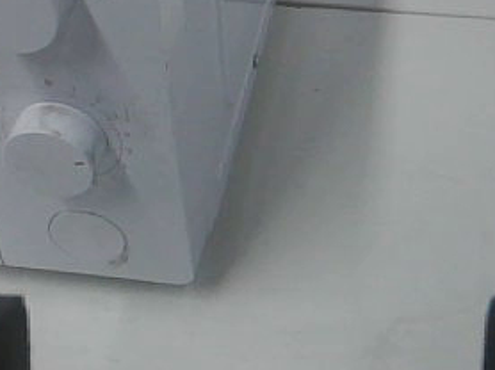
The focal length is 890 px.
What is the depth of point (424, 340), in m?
0.406
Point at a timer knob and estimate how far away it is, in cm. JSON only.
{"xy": [54, 146], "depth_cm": 33.3}
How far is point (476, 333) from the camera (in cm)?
40.8
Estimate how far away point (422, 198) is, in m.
0.468
